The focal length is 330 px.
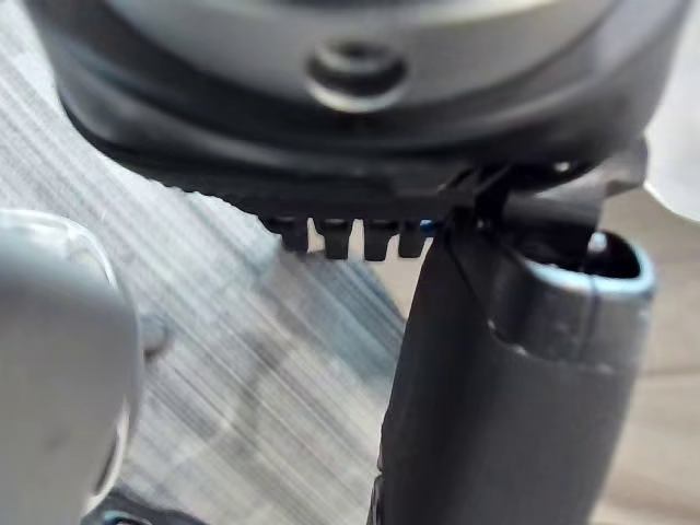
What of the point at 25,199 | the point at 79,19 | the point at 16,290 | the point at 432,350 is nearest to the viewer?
the point at 79,19

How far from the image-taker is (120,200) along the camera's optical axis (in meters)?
0.576

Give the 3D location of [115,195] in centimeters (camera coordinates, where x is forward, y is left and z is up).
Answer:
(57.4, 43.7, 15.1)

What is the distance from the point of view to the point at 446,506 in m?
0.059

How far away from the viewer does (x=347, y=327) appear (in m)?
0.686

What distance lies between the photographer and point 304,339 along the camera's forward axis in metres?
0.657

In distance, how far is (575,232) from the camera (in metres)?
0.050

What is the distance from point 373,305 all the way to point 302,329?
15.9 cm

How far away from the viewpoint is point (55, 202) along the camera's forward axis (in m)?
0.541

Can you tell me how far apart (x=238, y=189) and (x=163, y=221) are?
0.643 meters

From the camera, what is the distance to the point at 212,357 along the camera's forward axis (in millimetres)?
607

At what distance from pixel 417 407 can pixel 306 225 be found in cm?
7.0

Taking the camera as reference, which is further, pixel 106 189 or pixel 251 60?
pixel 106 189

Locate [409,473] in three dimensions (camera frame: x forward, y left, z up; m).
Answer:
(0.066, -0.009, -0.038)

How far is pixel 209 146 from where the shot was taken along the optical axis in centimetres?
5.2

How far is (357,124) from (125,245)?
67.2 centimetres

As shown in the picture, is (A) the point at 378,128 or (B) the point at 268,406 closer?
(A) the point at 378,128

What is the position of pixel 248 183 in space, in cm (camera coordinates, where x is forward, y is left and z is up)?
(5.8, 2.1, 1.7)

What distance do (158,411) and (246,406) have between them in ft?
0.476

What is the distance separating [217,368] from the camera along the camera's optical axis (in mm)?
608

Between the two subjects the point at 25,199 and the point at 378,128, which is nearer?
the point at 378,128

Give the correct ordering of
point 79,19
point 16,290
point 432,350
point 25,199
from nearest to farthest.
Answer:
1. point 79,19
2. point 432,350
3. point 16,290
4. point 25,199

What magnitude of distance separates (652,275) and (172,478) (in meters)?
0.729
